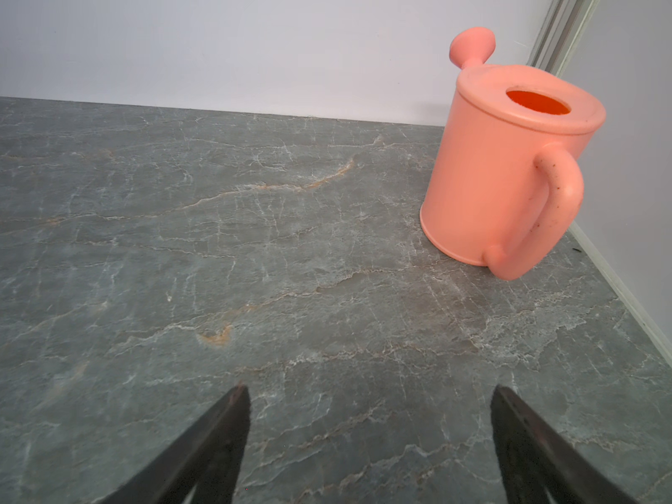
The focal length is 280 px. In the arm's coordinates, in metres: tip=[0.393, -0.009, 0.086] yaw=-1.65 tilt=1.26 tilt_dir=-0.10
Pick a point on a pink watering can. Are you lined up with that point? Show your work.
Pink watering can: pixel (507, 175)
Going straight down, the gripper lands at: (358, 457)
Error right in the picture ≈ 0.092 m
Error up in the picture ≈ 0.133 m
Picture right, in the arm's axes = (cos(yaw), sin(yaw)) = (cos(-1.65), sin(-1.65)) = (-0.079, -0.997)
Picture up, in the arm's axes = (-sin(yaw), cos(yaw)) = (0.997, -0.079)
Move = error right × picture right + error up × picture up = 0.092 × (-0.079, -0.997) + 0.133 × (0.997, -0.079) = (0.125, -0.102) m
Goal = tip + move = (0.393, -0.009) + (0.125, -0.102) = (0.518, -0.111) m
Distance to move = √(0.125² + (-0.102)²) = 0.161 m
Lined up (within 0.02 m)? 0.161 ≥ 0.02, so no
